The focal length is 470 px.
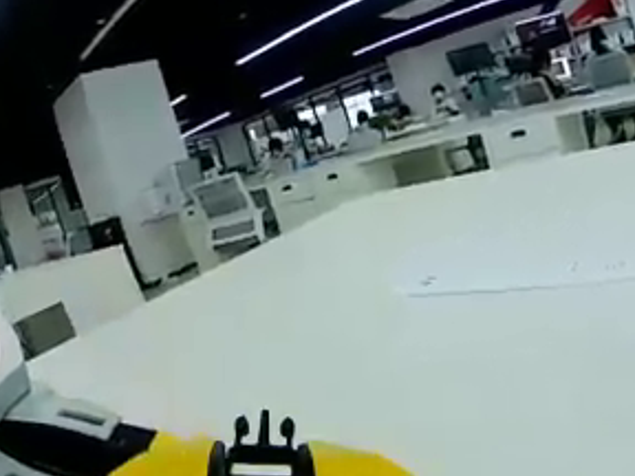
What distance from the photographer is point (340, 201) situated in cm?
291.2

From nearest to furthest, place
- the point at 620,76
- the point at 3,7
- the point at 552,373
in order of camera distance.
the point at 552,373, the point at 3,7, the point at 620,76

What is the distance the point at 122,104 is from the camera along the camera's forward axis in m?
4.70

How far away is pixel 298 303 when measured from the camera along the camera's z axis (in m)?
0.48

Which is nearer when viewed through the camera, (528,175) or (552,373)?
(552,373)

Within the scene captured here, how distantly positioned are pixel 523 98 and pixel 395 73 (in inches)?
79.54

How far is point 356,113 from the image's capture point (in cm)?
500.4

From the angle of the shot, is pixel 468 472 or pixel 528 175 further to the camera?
pixel 528 175

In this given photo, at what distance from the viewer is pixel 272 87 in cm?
512.1

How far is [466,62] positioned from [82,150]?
4.48 metres

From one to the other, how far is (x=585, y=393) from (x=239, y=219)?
329.9cm

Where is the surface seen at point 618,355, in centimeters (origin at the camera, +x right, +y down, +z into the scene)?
(16.4, 6.2, 20.7)

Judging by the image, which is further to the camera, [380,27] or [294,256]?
[380,27]

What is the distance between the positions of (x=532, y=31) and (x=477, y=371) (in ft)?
17.26

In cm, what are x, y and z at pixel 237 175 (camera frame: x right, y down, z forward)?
(-58.2, -46.0, 332.8)

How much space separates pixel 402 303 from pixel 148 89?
526.8 cm

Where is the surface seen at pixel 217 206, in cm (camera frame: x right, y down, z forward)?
(-75.7, -24.4, 345.4)

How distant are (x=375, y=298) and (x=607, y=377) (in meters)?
0.25

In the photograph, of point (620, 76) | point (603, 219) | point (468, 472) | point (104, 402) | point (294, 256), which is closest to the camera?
point (468, 472)

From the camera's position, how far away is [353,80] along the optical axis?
500.8 centimetres

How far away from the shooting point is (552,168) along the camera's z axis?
73.0cm

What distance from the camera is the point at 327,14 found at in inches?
187.15

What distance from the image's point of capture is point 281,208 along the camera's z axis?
10.536 feet
